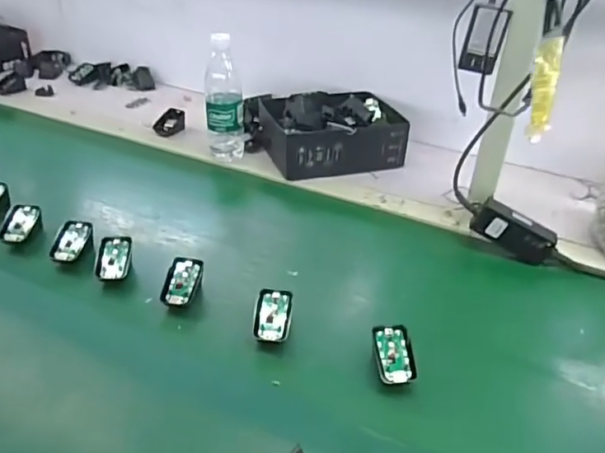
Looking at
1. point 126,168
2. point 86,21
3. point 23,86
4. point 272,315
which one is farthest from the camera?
point 86,21

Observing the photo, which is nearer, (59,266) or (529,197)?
(59,266)

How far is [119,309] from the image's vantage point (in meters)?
0.691

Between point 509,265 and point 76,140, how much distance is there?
98.1cm

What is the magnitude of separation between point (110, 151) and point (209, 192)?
1.047 ft

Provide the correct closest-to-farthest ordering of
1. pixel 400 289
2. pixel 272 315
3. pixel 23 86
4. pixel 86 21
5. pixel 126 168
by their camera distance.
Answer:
pixel 272 315 < pixel 400 289 < pixel 126 168 < pixel 23 86 < pixel 86 21

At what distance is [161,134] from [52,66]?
507mm

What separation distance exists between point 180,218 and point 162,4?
2.560ft

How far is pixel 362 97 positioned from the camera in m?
1.083

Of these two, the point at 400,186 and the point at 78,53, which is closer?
the point at 400,186

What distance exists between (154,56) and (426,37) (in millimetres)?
748

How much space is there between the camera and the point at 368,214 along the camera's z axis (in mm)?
931

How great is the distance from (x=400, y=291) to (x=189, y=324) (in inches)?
11.29

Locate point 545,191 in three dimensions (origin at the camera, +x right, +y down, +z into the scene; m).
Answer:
(0.439, -0.063, 0.951)

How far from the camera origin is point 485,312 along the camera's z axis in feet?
2.369

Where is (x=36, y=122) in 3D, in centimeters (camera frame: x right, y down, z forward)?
(-62.3, -24.4, 123.2)

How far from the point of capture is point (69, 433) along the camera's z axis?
524mm

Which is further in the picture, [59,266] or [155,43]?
[155,43]

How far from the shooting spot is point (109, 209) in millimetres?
843

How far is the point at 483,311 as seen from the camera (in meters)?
0.720

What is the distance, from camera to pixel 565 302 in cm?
76.9

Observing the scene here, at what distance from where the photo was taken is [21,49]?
140.0 centimetres

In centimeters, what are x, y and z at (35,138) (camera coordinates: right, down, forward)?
(-62.9, -20.7, 124.0)
